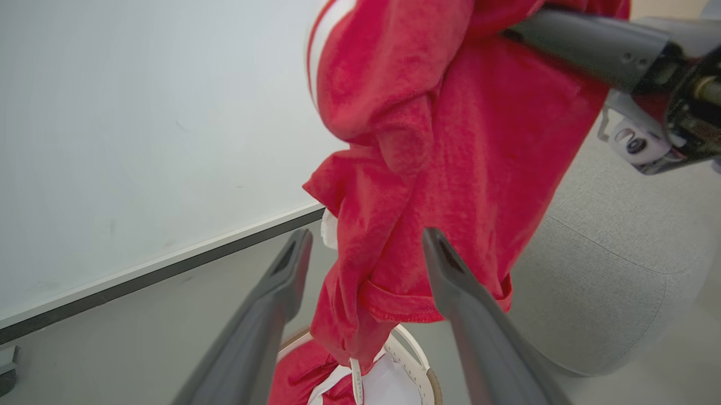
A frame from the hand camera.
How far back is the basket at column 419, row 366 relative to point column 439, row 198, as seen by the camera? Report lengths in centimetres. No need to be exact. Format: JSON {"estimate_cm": 28}
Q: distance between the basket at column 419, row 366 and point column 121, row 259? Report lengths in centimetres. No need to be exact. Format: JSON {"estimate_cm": 70}
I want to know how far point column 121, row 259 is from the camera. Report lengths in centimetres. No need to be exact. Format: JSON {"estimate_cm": 63}
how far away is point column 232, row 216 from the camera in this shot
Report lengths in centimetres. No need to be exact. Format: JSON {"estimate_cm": 73}
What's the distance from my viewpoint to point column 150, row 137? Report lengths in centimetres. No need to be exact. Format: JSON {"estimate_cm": 54}
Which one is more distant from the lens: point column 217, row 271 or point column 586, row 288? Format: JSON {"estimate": "point column 217, row 271"}
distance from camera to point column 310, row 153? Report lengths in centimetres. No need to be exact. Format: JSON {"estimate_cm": 76}
